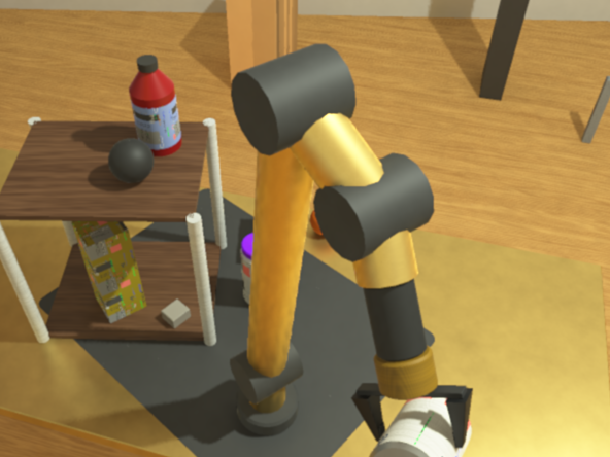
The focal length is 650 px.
(1) Does the block at (175, 313) appear deeper in the image than the bottle at (155, 108)?
Solution: yep
(2) closer to camera: the box at (110, 267) or the spot at pixel (460, 231)?
Solution: That would be the box at (110, 267).
(3) distance from camera to the spot at pixel (199, 124)?
Solution: About 1083 millimeters.
(4) how far behind the spot at pixel (569, 373), depth-wise, is the spot at pixel (435, 181)?
Solution: Roughly 1451 millimeters farther from the camera.
(5) Quick one: depth of the spot at pixel (300, 429)?
Solution: Its depth is about 1029 millimeters.
(6) How far away does the spot at pixel (434, 344) sit from the point where this was shot?
Solution: Roughly 1151 millimeters.
(7) Looking at this photo, what's the depth of the spot at pixel (146, 230)?
Solution: The depth is 1328 millimeters.
